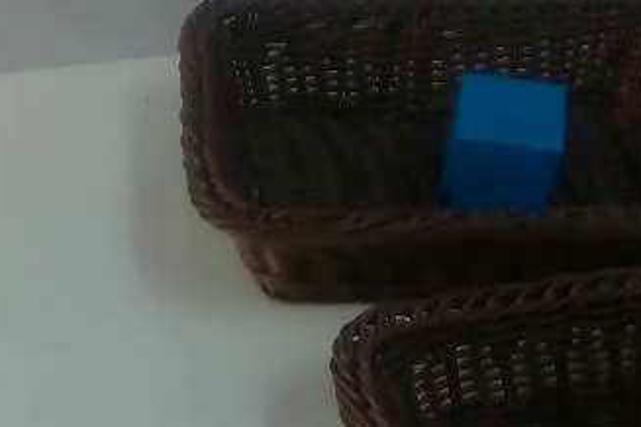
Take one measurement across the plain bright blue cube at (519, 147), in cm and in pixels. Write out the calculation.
Physical span ≈ 5.0 cm
Endpoints: (449, 140), (562, 152)
Apparent span = √((562 - 449)² + (152 - 140)²) = 114 px
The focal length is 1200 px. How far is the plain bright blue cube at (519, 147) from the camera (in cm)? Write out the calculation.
Depth = focal length × physical span / apparent span = 1200 × 5.0 / 114 = 52.6 cm
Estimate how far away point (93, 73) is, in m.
0.713
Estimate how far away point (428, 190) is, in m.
0.612
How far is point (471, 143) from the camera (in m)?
0.554
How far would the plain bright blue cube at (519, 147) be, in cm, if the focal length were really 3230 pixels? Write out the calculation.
Depth = focal length × physical span / apparent span = 3230 × 5.0 / 114 = 141.7 cm
